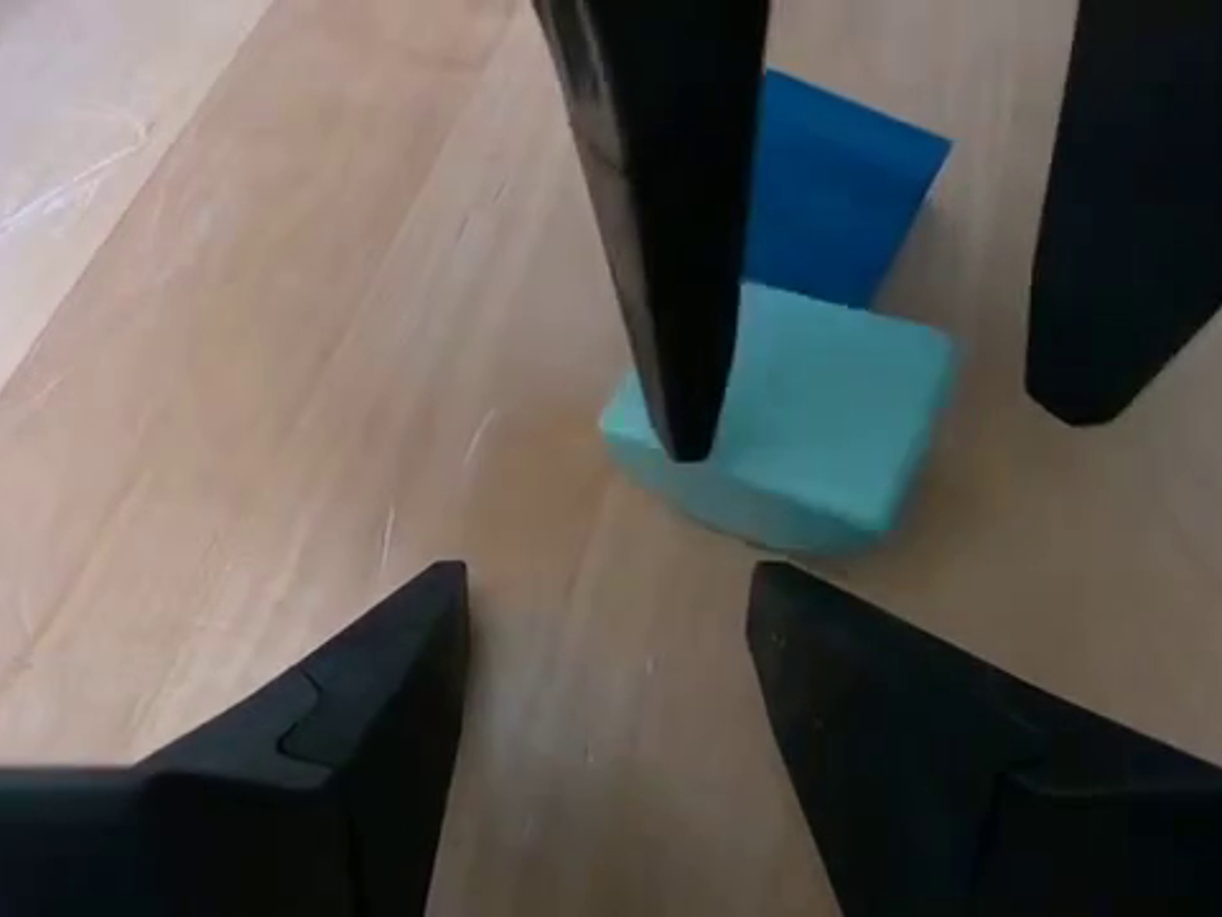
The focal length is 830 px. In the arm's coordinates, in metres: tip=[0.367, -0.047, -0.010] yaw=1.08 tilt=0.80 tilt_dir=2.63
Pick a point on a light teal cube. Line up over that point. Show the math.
Light teal cube: pixel (790, 406)
Going straight down, the gripper lands at: (604, 611)
Error right in the image ~ 0.021 m
Error up in the image ~ 0.019 m
Image right, in the arm's axes = (cos(yaw), sin(yaw)) = (cos(1.08), sin(1.08)) = (0.471, 0.882)
Image up, in the arm's axes = (-sin(yaw), cos(yaw)) = (-0.882, 0.471)
Move = error right * image right + error up * image up = 0.021 * (0.471, 0.882) + 0.019 * (-0.882, 0.471) = (-0.007, 0.027) m
Goal = tip + move = (0.367, -0.047) + (-0.007, 0.027) = (0.360, -0.020) m
Distance to move = sqrt((-0.007)**2 + 0.027**2) = 0.028 m
Lined up to begin with (within 0.02 m)? 0.028 >= 0.02, so no
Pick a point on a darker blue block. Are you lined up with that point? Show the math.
Darker blue block: pixel (826, 177)
Going straight down, the gripper lands at: (604, 611)
Error right in the image ~ 0.031 m
Error up in the image ~ 0.056 m
Image right, in the arm's axes = (cos(yaw), sin(yaw)) = (cos(1.08), sin(1.08)) = (0.471, 0.882)
Image up, in the arm's axes = (-sin(yaw), cos(yaw)) = (-0.882, 0.471)
Move = error right * image right + error up * image up = 0.031 * (0.471, 0.882) + 0.056 * (-0.882, 0.471) = (-0.035, 0.054) m
Goal = tip + move = (0.367, -0.047) + (-0.035, 0.054) = (0.332, 0.007) m
Distance to move = sqrt((-0.035)**2 + 0.054**2) = 0.064 m
Lined up (within 0.02 m)? 0.064 >= 0.02, so no
